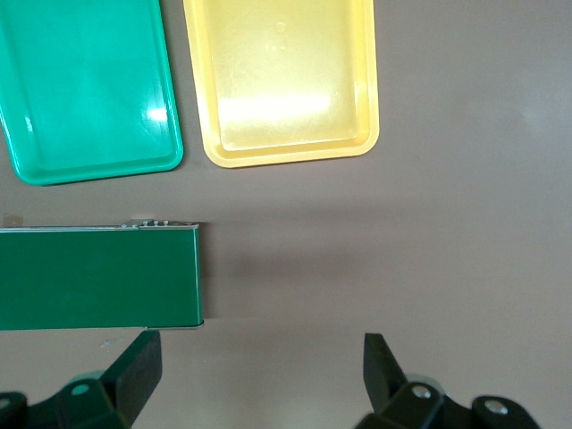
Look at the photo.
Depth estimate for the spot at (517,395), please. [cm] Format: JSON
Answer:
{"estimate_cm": 64.5}
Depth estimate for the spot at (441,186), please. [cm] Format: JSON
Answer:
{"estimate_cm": 56.5}
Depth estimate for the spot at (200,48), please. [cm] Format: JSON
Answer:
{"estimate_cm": 49.1}
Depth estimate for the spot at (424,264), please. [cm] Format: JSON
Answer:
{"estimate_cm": 58.9}
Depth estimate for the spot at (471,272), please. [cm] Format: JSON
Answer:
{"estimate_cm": 59.5}
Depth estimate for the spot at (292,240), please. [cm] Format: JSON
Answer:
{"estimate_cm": 57.0}
